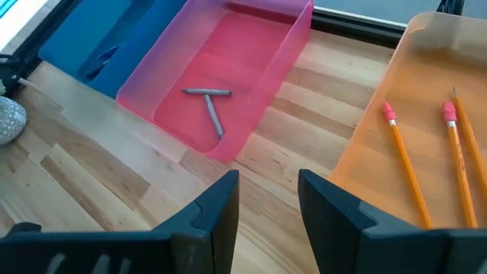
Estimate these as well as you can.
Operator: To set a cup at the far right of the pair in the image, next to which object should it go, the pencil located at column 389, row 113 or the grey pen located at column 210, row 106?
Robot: The pencil
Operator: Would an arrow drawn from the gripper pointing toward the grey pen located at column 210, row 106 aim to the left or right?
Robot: Left
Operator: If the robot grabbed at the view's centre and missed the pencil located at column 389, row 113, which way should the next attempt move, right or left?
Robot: Right
